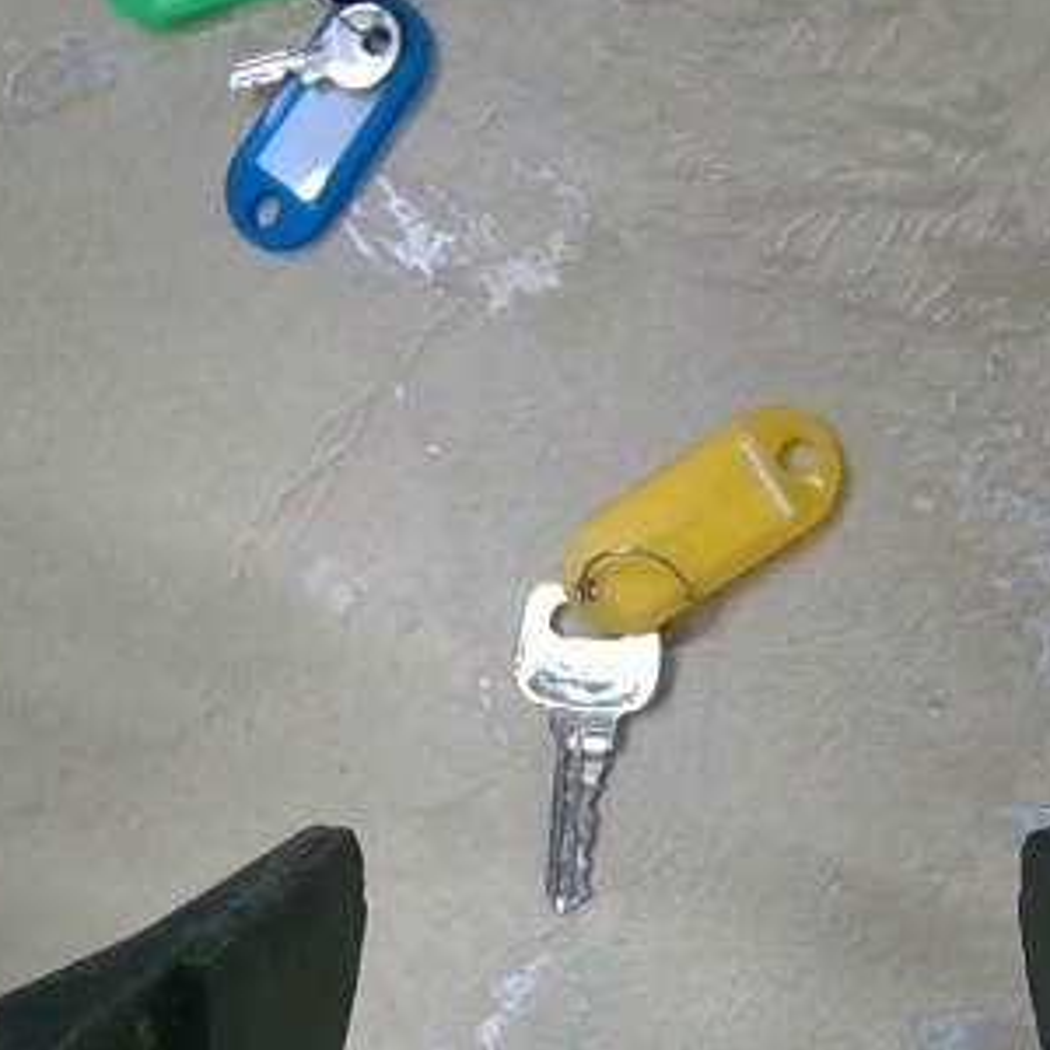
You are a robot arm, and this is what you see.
Input: How wide does the hand have to open to take the yellow-tagged key @ (750, 488)? Measure in cm. No need to be exact. Spell it out.
Output: Two centimetres.
Input: What's the as-the-crow-flies distance from the yellow-tagged key @ (750, 488) to the blue-tagged key @ (351, 78)? Measure in cm. No need to be exact. Spell it out.
Output: Ten centimetres.
Input: I'd like the real length of the yellow-tagged key @ (750, 488), please. Measure in cm. No need to be exact. Spell it out.
Output: Five centimetres.
Input: Where along the depth axis is the blue-tagged key @ (351, 78), counting from the camera? Measure in cm. No need to be exact. Spell it out.
Output: Twenty-four centimetres.
